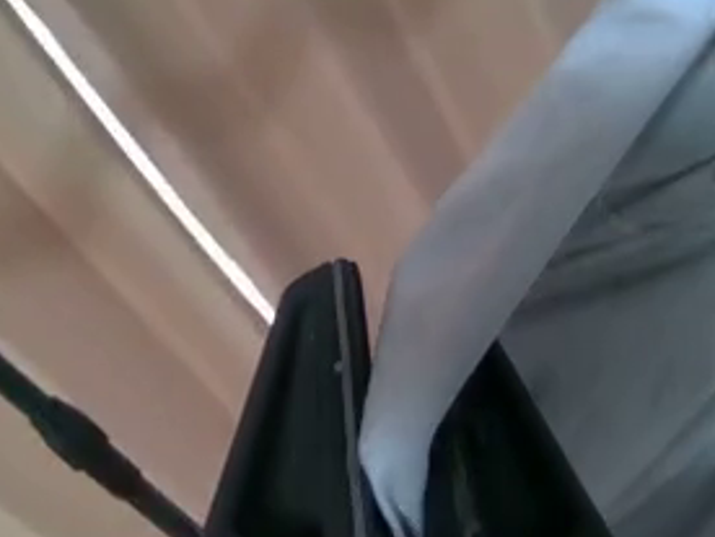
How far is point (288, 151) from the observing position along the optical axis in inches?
33.45

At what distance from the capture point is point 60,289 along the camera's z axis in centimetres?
87.5

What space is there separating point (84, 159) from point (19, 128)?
0.065 meters

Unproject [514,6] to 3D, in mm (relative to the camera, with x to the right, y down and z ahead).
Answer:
(143, -244, 815)

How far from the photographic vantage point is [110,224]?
84.7 cm

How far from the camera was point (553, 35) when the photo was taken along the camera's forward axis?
838 millimetres

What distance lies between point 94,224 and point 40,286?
0.098 m

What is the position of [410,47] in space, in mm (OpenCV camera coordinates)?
(47, -208, 818)

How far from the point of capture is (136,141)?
81.1 centimetres

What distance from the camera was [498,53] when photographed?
2.749 feet

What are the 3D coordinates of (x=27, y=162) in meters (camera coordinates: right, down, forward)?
(-0.319, -0.102, 0.793)

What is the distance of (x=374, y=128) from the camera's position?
33.81 inches

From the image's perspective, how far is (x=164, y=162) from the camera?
32.62 inches

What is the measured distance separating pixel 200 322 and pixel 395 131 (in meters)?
0.299

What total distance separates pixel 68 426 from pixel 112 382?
45.4cm

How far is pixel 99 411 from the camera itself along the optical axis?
97.4cm
